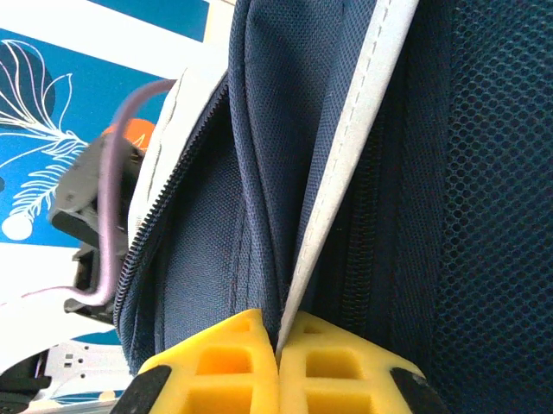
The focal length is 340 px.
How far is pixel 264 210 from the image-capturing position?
3.13 inches

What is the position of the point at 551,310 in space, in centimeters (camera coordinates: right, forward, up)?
(6.3, 7.7, -2.4)

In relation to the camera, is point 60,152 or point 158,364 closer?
point 158,364

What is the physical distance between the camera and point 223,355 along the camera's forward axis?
2.82 inches

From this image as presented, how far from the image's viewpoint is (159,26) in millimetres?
772

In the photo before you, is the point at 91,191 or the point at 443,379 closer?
the point at 443,379

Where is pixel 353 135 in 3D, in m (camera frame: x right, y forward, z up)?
(0.016, 0.067, 0.014)

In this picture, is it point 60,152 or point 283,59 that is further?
point 60,152

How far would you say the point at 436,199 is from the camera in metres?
0.090

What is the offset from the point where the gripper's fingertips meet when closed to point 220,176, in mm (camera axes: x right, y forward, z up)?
(-20, 23, 44)

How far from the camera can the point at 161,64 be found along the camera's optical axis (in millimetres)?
781

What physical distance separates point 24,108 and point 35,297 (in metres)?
0.555

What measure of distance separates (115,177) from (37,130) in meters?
0.639

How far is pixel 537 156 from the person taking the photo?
79 millimetres

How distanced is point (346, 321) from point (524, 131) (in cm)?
6.4

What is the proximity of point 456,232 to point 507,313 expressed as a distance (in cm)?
2.2

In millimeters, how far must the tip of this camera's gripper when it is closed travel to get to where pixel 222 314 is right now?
28

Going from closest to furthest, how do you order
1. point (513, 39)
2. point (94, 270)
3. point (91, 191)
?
point (513, 39), point (91, 191), point (94, 270)

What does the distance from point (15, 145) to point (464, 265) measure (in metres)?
0.823

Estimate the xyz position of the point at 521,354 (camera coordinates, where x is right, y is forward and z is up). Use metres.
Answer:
(0.058, 0.079, -0.035)

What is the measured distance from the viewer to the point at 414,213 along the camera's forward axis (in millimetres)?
92

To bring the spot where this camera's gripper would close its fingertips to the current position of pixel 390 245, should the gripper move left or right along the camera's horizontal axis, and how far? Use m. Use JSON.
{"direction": "right", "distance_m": 0.030}

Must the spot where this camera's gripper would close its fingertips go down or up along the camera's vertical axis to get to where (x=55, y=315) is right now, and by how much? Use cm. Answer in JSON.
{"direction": "down", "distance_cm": 5.6}

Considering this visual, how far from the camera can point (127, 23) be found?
74.1 centimetres

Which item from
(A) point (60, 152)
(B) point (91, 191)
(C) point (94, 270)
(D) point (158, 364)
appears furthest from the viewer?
(A) point (60, 152)

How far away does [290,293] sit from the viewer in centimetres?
7.3

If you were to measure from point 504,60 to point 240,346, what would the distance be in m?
0.095
